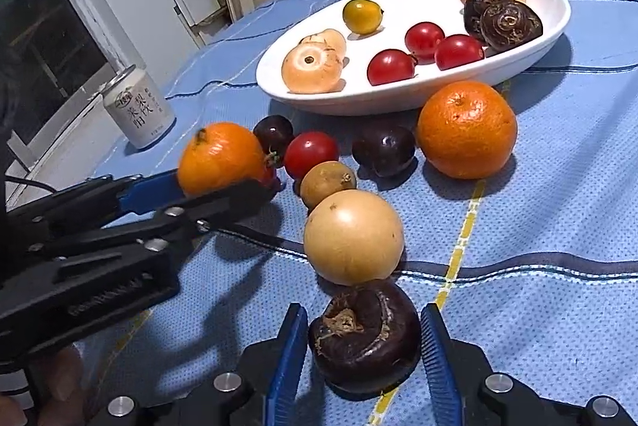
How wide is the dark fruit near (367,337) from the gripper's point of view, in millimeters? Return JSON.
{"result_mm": 36}
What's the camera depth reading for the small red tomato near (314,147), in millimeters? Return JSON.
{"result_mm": 196}
